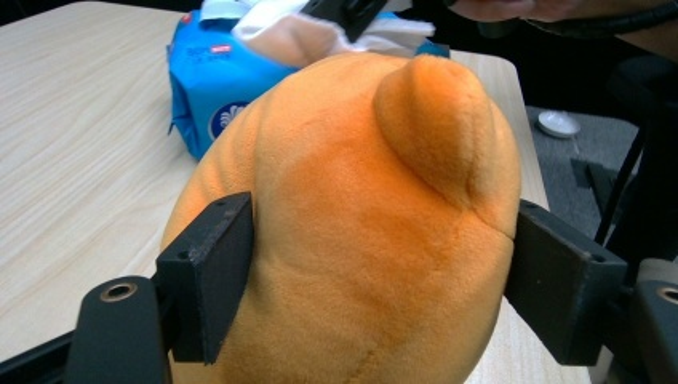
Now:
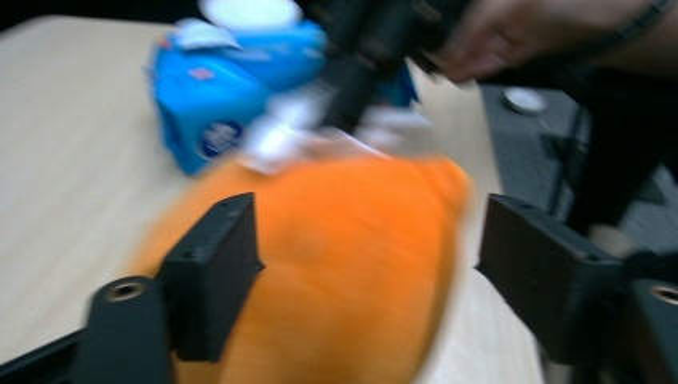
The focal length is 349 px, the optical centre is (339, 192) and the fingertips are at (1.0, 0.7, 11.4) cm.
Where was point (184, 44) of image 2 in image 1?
[202, 14]
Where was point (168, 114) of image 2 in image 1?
[182, 89]
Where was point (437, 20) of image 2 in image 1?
out of view
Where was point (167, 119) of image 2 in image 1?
[180, 95]
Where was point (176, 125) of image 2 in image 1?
[189, 102]
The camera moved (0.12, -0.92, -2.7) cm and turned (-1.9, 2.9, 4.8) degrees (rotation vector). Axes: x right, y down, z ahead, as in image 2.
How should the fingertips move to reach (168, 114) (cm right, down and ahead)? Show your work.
Same point in image 1: (182, 89)
Lens distortion: small
Corrected for the turn = (182, 89) rotated by (1.9, -2.9, -4.8) degrees = (150, 88)
Shift in y = 88 − 114 = -26 px
Pixels from centre = 88 − 192 = -104 px
Depth = (focal length × move down − pixels from centre × move ahead) ÷ shift = (349 × (-0.92) − (-104) × (-2.7)) ÷ (-26) = (-321.08 − 280.8) ÷ (-26) = -601.88 ÷ (-26) = 23.1 cm
Right of the camera = (x − centre x) × depth ÷ focal length = (168 − 339) × 23.1 ÷ 349 = -11.3 cm
Down from the camera = (y − centre y) × depth ÷ focal length = (114 − 192) × 23.1 ÷ 349 = -5.2 cm
Offset = (right, down, depth) − fingertips = (-11.3, -5.2, 23.1) − (1.0, 0.7, 11.4) = (-12.3, -5.9, 11.7) cm
Would the fingertips close on that exact spot? no
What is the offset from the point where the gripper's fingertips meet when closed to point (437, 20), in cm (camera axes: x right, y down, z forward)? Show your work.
Same point in image 1: out of view, so can't triangulate
Depth by eye ≈ 13.6 cm
Right of the camera = (x − centre x) × depth ÷ focal length = (437 − 339) × 13.6 ÷ 349 = 3.8 cm
Down from the camera = (y − centre y) × depth ÷ focal length = (20 − 192) × 13.6 ÷ 349 = -6.7 cm
Offset = (right, down, depth) − fingertips = (3.8, -6.7, 13.6) − (1.0, 0.7, 11.4) = (2.8, -7.4, 2.2) cm
Would the fingertips close on that exact spot? no
